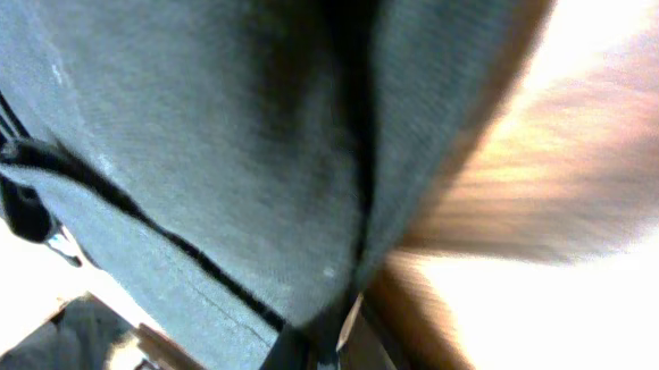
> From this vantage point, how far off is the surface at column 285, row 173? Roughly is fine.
4 inches
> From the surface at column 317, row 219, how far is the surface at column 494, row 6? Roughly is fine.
2 inches
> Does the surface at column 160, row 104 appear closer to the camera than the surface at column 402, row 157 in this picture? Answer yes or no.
no
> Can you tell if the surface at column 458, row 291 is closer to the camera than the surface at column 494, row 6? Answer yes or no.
no
